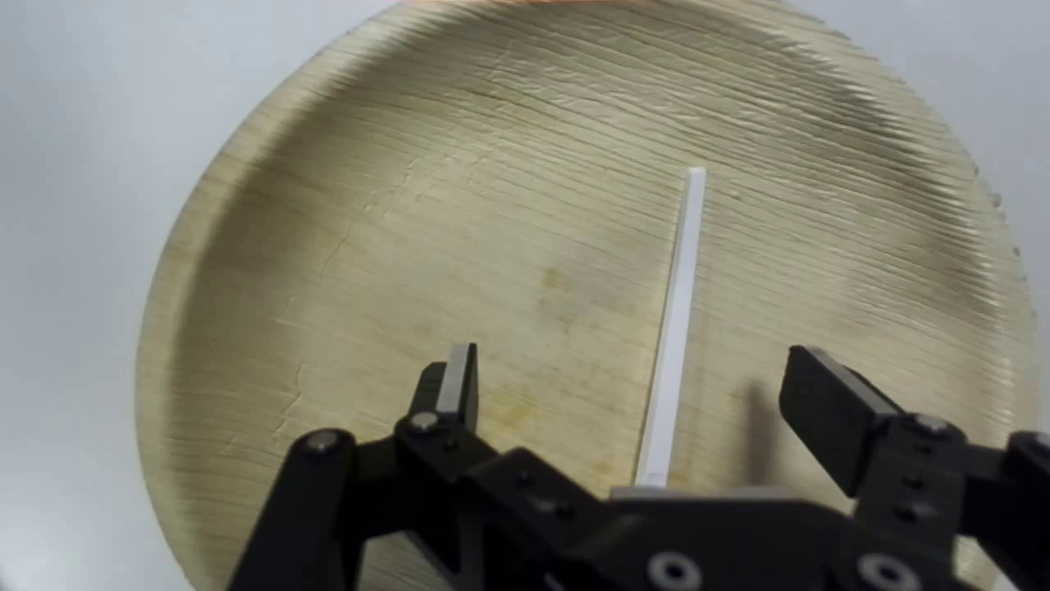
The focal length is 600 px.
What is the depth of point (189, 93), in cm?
17.9
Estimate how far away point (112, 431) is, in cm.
19.6
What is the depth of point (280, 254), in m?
0.169
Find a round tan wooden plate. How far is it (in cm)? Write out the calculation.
Pixel: (431, 206)
Opposite edges: (145, 317), (997, 206)
Apparent span = sqrt((997 - 145)^2 + (317 - 206)^2) = 859 px
Physical span ≈ 22.8 cm
Depth = focal length * physical span / apparent span = 600 * 22.8 / 859 = 15.9 cm
